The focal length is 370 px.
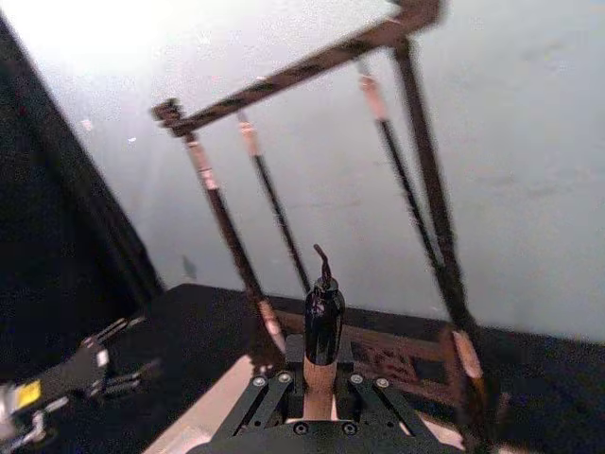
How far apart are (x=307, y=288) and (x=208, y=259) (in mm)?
519

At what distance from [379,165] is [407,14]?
0.249 metres

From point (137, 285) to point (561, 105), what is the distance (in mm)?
1002

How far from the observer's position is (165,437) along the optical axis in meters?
0.467

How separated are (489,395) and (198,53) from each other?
0.538m

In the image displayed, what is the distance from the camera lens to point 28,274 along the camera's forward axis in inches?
33.68

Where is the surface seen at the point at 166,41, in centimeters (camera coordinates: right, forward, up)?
(-20.3, 56.2, 28.3)

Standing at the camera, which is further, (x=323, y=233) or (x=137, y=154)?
(x=137, y=154)

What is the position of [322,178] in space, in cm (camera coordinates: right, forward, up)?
(3.0, 50.2, 6.6)

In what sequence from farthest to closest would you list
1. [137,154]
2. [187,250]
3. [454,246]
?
[187,250], [137,154], [454,246]

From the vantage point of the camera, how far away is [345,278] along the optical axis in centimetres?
57.0

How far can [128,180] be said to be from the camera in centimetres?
88.0

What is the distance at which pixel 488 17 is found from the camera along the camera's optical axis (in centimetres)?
30.4

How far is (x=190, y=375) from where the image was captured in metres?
0.575

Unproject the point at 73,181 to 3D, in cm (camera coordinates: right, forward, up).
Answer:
(-57.0, 92.8, 11.6)

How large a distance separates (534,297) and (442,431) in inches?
6.84

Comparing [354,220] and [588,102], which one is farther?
[354,220]

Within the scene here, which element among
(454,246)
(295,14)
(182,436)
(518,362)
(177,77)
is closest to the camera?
(454,246)

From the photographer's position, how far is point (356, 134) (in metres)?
0.436

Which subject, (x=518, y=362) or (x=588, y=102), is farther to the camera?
(x=518, y=362)

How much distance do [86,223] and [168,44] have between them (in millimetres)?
591

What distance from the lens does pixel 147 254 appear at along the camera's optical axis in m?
1.030

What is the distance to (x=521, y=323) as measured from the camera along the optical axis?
0.418 m
